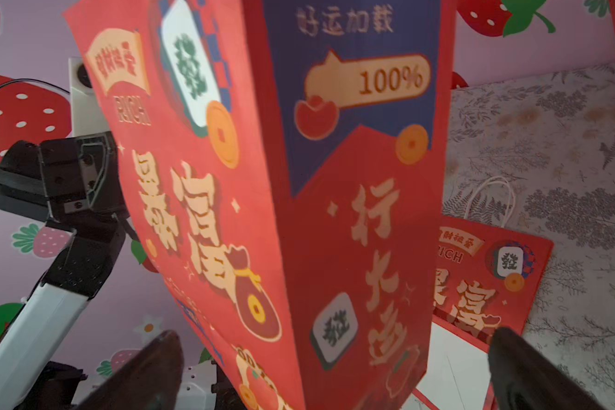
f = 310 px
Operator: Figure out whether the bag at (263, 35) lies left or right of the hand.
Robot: Going by the photo, left.
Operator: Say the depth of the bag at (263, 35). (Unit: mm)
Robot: It's 75 mm away.
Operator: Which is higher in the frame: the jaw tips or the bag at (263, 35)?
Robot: In the frame, the bag at (263, 35) appears higher than the jaw tips.
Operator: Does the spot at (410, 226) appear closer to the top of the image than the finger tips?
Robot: Yes.
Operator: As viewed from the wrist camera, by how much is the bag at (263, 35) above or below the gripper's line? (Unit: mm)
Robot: Jog 82 mm up.
